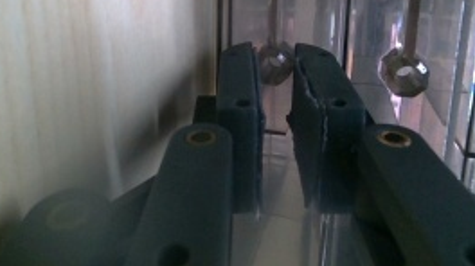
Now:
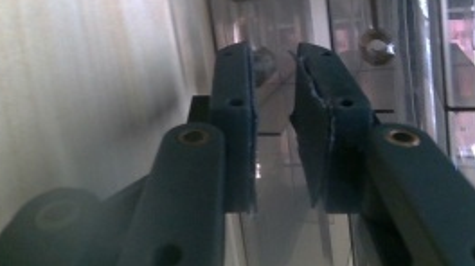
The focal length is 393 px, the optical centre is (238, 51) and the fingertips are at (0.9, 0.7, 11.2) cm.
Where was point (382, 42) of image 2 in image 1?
[415, 68]
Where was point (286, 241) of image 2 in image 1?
out of view
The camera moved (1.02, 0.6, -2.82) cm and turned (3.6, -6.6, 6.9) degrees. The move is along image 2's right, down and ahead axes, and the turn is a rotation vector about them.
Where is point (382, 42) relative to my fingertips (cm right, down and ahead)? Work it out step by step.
Match in image 1: (415, 68)
Lens distortion: small
Without the rotation = (415, 68) rotated by (-3.6, 6.6, -6.9) degrees = (476, 69)
Shift in x = 476 − 382 = 94 px
Pixels from centre = 476 − 238 = 238 px
Depth = (focal length × move right − pixels from centre × move ahead) / shift = (393 × 1.02 − 238 × (-2.82)) / 94 = (400.86 − (-671.16)) / 94 = 1072.02 / 94 = 11.4 cm
Right of the camera = (x − centre x) × depth / focal length = (382 − 238) × 11.4 / 393 = 4.2 cm
Down from the camera = (y − centre y) × depth / focal length = (42 − 51) × 11.4 / 393 = -0.3 cm
Offset = (right, down, depth) − fingertips = (4.2, -0.3, 11.4) − (0.9, 0.7, 11.2) = (3.3, -1.0, 0.2) cm
Between the fingers? maybe
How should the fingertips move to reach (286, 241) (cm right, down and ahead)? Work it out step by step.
Match in image 1: out of view, so can't triangulate
Depth by eye ≈ 14.1 cm
Right of the camera = (x − centre x) × depth / focal length = (286 − 238) × 14.1 / 393 = 1.7 cm
Down from the camera = (y − centre y) × depth / focal length = (241 − 51) × 14.1 / 393 = 6.8 cm
Offset = (right, down, depth) − fingertips = (1.7, 6.8, 14.1) − (0.9, 0.7, 11.2) = (0.8, 6.1, 2.9) cm
Between the fingers? no
